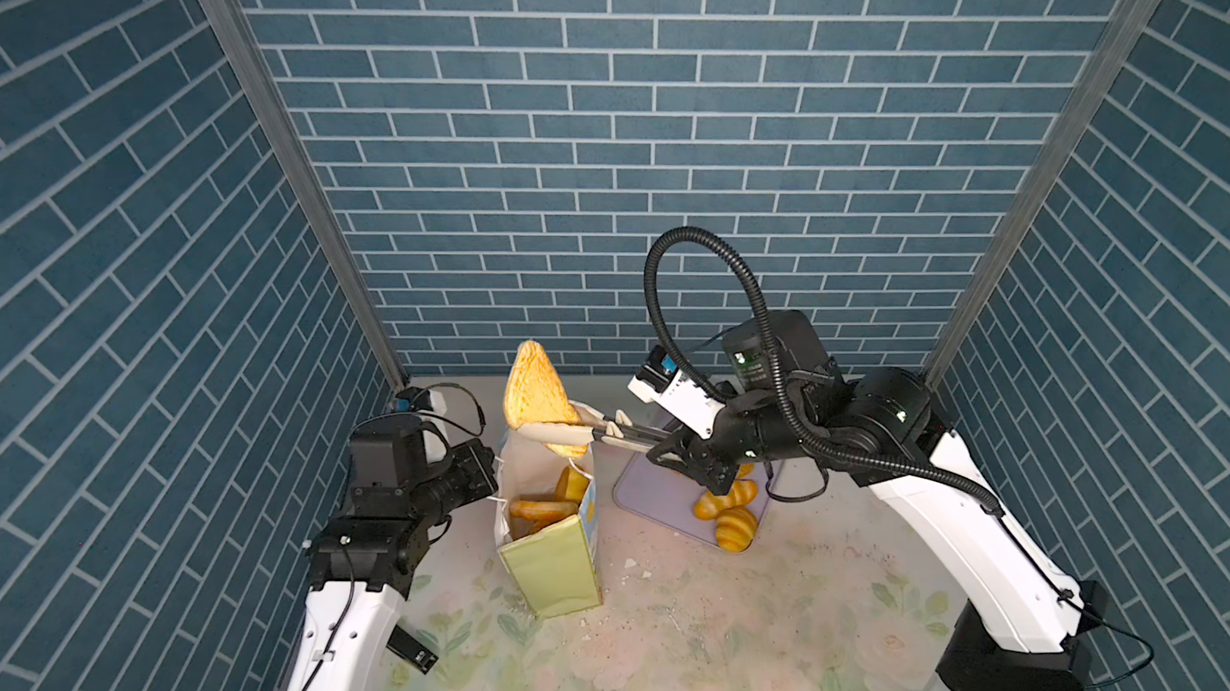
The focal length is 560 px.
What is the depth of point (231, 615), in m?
0.766
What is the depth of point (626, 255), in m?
1.054
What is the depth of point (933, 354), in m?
1.223
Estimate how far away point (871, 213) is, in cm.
98.8
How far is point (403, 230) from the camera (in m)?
1.015
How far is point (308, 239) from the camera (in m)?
0.964
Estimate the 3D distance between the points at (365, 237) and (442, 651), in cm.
74.5
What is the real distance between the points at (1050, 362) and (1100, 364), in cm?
10.7
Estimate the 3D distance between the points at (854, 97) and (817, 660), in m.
0.858
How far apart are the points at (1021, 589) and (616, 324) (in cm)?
91.1
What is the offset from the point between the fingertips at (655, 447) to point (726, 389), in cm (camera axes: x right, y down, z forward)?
7.1, -6.0, -5.8
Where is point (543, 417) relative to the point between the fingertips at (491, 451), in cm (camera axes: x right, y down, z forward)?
8.6, -4.4, -9.2
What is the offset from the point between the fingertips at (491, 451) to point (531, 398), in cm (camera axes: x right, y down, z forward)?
7.5, -6.5, -10.3
